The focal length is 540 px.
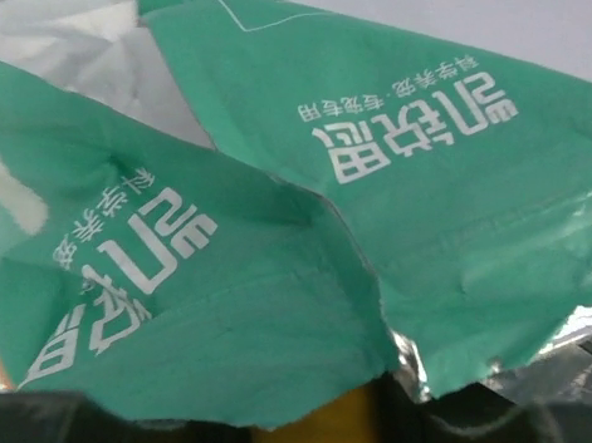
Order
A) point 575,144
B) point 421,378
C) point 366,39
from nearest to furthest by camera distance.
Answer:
point 421,378
point 575,144
point 366,39

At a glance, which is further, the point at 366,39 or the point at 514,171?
the point at 366,39

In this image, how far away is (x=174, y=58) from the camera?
0.11 metres

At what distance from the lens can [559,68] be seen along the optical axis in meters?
0.48

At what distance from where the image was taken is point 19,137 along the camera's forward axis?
0.455ft

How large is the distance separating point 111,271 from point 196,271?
2.2 cm

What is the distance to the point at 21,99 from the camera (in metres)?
0.14

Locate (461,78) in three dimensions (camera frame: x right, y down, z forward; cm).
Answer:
(3.3, -2.9, 10.6)

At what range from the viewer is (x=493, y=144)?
96 mm

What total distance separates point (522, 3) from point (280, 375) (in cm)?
47.3

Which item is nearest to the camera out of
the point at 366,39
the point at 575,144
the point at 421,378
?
the point at 421,378

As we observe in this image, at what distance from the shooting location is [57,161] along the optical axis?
13.6 cm

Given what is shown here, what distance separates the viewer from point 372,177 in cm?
9.5

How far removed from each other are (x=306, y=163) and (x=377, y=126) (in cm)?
1.6

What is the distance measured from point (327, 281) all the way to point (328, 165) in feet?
0.07

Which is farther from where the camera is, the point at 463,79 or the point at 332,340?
the point at 463,79

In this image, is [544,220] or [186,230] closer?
[544,220]

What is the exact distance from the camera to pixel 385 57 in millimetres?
113

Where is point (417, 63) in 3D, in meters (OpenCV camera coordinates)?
(0.025, -0.033, 0.110)

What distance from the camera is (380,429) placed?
8.6cm

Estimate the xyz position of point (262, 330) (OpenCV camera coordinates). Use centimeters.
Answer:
(-0.5, 1.8, 9.0)

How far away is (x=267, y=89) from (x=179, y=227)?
0.109ft

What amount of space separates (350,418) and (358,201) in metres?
0.04
